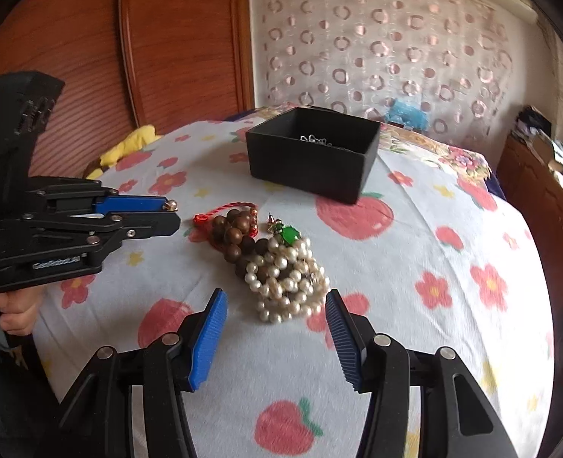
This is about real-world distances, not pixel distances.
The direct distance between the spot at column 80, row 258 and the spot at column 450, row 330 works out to 23.0 cm.
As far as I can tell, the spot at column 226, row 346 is 12.8 cm from the camera.
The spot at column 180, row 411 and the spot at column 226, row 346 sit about 8.6 cm from each other.
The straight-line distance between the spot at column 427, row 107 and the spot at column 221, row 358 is 217.5 cm.
